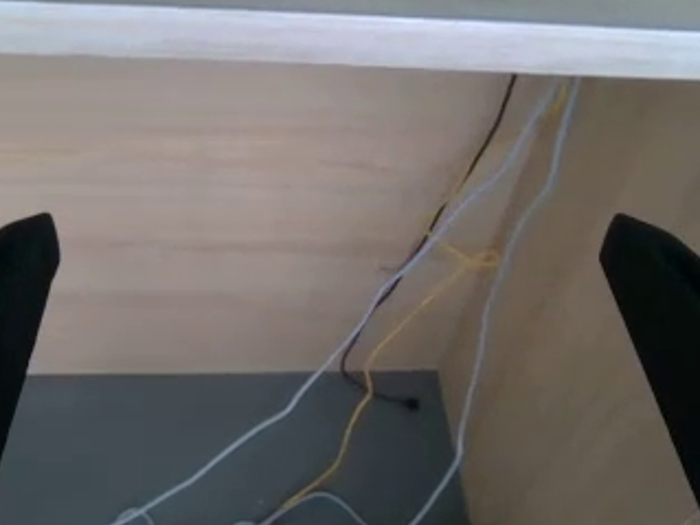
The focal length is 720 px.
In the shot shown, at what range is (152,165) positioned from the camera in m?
0.853

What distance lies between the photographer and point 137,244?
94.7 cm

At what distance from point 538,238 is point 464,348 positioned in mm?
292

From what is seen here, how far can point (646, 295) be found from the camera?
12.1 centimetres

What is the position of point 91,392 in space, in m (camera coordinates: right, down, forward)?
(-0.422, 0.213, 1.123)

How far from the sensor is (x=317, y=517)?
106.6cm

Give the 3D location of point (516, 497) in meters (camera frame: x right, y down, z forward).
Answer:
(0.213, 0.308, 0.955)

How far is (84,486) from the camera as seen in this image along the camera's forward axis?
3.392 feet

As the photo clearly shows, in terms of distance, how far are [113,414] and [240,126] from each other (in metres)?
0.550

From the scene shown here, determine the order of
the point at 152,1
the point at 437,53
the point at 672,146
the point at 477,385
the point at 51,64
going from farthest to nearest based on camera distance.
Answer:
the point at 477,385 → the point at 51,64 → the point at 672,146 → the point at 437,53 → the point at 152,1

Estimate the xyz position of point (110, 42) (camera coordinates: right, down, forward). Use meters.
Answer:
(-0.074, -0.067, 0.214)

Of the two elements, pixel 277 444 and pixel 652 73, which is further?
pixel 277 444

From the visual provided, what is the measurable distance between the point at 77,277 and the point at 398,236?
453 millimetres

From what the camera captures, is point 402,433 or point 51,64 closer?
point 51,64

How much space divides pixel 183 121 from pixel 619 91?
0.463 metres

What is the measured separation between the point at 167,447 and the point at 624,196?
0.749m

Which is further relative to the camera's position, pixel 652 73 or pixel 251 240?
pixel 251 240

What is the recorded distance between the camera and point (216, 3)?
216mm

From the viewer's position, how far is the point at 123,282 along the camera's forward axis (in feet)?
3.278

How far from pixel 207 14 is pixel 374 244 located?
0.797 meters

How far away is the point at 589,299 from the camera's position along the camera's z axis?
788 mm

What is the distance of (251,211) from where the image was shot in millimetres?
930

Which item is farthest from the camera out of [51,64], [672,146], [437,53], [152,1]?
[51,64]
